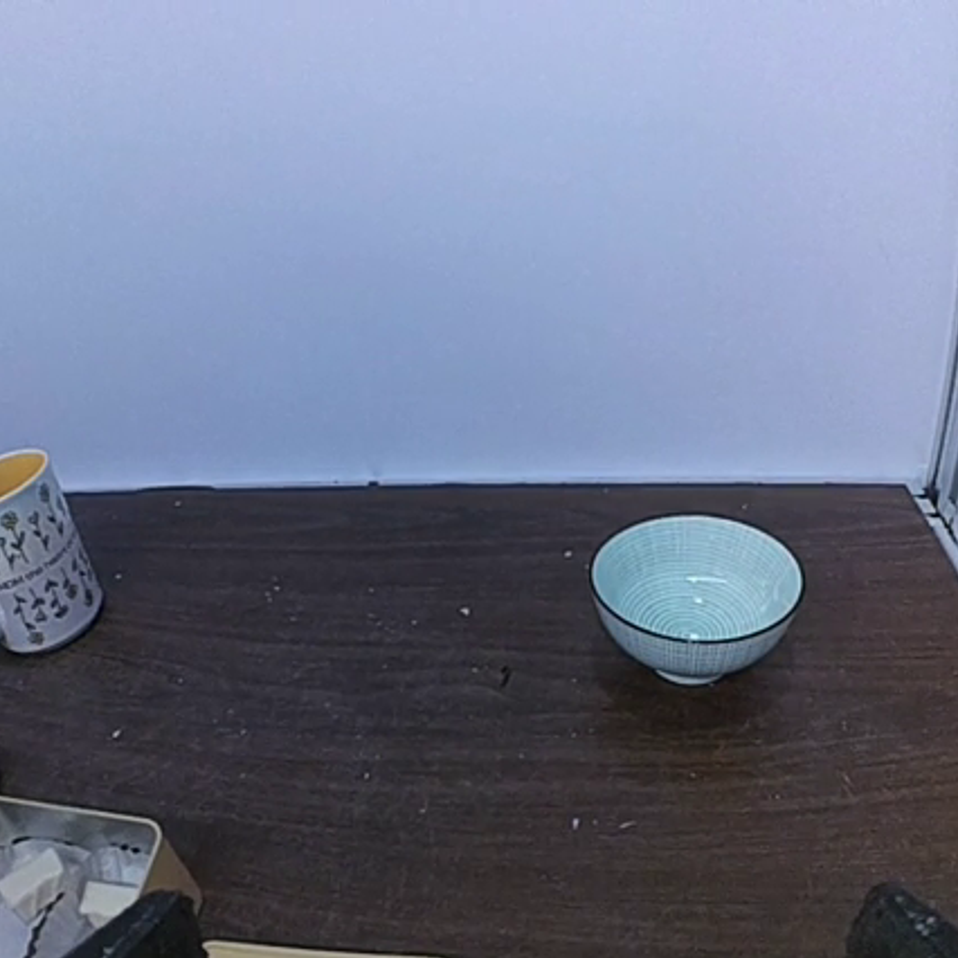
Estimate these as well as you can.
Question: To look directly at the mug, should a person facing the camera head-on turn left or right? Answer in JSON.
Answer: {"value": "right"}

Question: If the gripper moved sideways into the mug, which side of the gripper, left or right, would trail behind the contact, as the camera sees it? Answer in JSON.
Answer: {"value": "right"}

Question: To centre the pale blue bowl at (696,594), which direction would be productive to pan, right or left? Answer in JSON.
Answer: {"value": "right"}

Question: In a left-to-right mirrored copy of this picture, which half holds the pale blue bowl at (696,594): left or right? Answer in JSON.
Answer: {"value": "left"}

